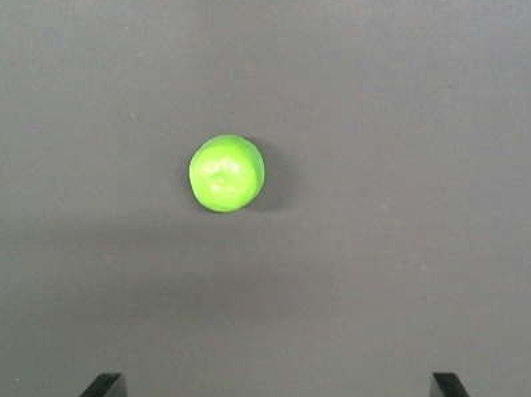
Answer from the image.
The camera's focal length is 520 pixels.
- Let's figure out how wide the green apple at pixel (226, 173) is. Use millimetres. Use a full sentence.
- The true width of the green apple at pixel (226, 173) is 76 mm.
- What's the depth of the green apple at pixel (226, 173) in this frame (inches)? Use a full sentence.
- Seen from the camera, the green apple at pixel (226, 173) lies at a depth of 19.5 in.
